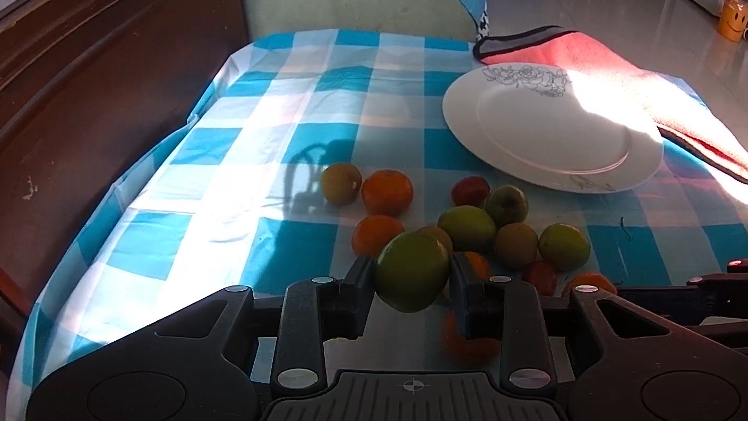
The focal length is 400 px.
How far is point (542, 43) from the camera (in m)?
0.44
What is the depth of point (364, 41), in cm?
47.8
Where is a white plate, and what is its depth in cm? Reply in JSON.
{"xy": [553, 127], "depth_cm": 34.2}
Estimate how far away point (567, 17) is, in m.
1.56
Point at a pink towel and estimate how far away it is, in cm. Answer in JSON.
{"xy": [680, 118], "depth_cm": 33.3}
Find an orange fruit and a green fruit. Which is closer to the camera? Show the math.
Orange fruit: pixel (386, 192), depth ≈ 25.2 cm
Green fruit: pixel (412, 269), depth ≈ 13.8 cm
Comparison: 13.8 < 25.2
Closer to the camera: green fruit
